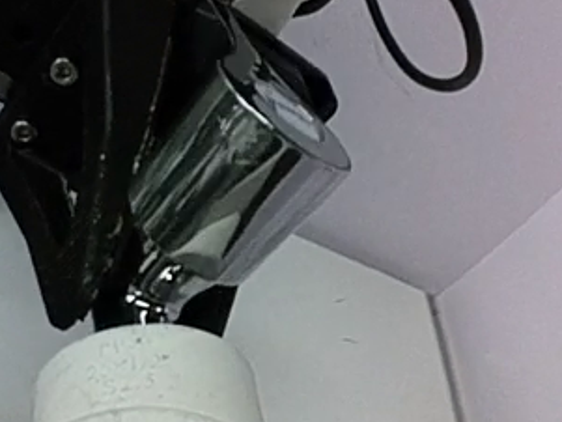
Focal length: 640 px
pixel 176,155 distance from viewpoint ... 10 centimeters
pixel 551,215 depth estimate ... 93 centimeters
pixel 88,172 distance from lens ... 12 centimeters
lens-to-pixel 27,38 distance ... 16 centimeters
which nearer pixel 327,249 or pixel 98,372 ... Pixel 98,372
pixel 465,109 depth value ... 82 centimeters
